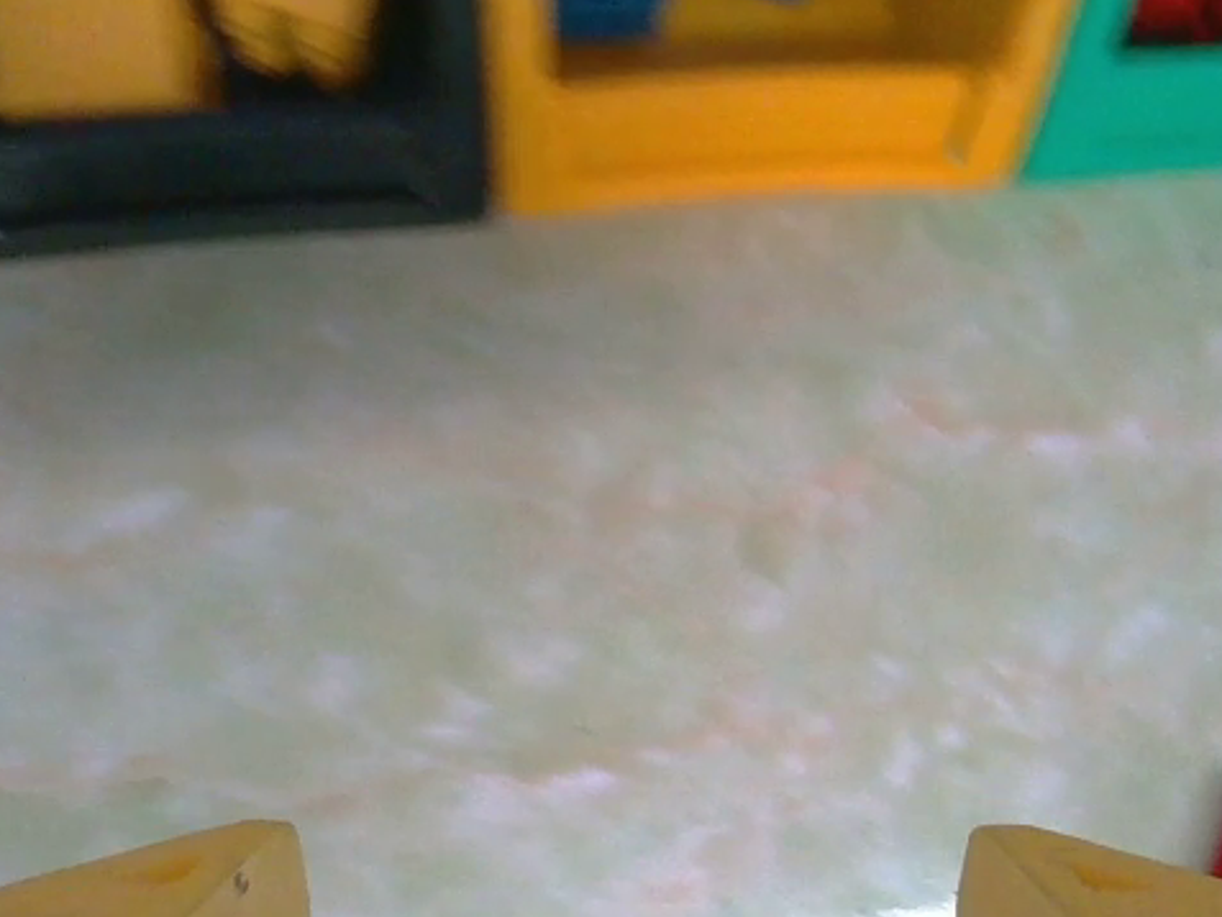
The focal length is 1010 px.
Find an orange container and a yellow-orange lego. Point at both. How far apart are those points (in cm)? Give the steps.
Orange container: pixel (908, 75), depth: about 21.8 cm
Yellow-orange lego: pixel (83, 37), depth: about 20.6 cm
Gap in the image plane: about 17.4 cm
Depth gap = 21.8 - 20.6 = 1.2 cm
Distance = sqrt(gap in the image plane^2 + depth gap^2) = sqrt(17.4^2 + 1.2^2) = 17.4 cm
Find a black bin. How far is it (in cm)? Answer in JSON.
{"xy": [390, 152], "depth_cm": 20.7}
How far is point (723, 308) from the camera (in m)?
0.257
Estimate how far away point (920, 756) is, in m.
0.257
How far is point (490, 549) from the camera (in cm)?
24.5
